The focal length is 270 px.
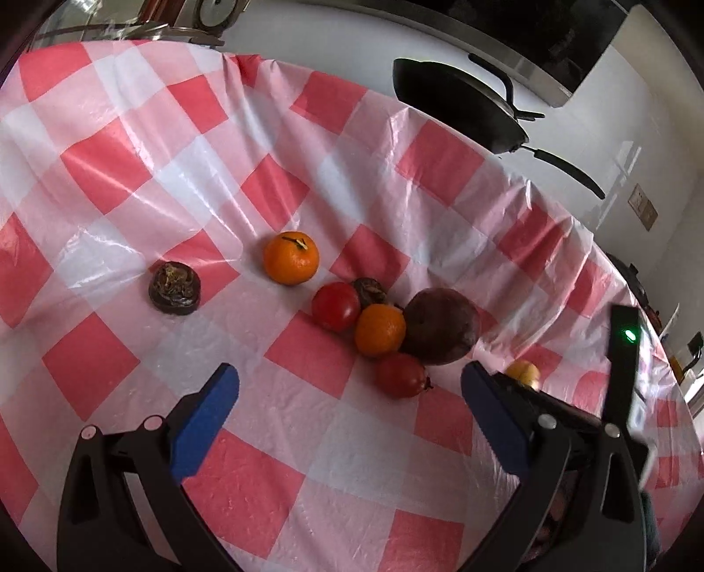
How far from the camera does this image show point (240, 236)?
0.688ft

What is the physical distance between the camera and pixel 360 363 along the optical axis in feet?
0.641

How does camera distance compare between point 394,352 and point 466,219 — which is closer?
point 394,352

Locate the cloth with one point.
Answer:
(131, 145)

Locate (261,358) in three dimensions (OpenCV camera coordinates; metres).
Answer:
(-0.058, 0.044, 0.163)

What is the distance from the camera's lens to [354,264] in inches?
9.79

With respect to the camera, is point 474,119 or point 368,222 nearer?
point 368,222

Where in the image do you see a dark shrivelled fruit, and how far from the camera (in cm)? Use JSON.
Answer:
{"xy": [174, 288], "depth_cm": 14.7}

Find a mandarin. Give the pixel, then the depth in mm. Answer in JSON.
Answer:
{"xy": [290, 259], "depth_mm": 203}

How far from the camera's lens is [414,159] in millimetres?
201

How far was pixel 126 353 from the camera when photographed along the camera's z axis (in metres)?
0.115

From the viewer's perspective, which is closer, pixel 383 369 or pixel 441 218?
pixel 383 369

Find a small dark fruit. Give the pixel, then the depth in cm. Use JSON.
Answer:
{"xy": [371, 290], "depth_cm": 22.5}

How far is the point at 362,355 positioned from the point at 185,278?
0.457ft

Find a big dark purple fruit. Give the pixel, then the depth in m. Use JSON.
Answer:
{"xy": [442, 325], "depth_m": 0.187}

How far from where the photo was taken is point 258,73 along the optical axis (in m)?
0.188

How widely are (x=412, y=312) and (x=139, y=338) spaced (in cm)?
19.4

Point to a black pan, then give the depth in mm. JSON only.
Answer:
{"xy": [457, 105], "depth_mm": 349}

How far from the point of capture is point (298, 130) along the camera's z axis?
0.682 feet

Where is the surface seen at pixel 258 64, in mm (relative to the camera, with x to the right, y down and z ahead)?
(-91, -219, 184)

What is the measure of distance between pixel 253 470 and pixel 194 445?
0.203 feet

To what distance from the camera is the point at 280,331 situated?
0.186 m

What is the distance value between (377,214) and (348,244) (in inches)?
1.52
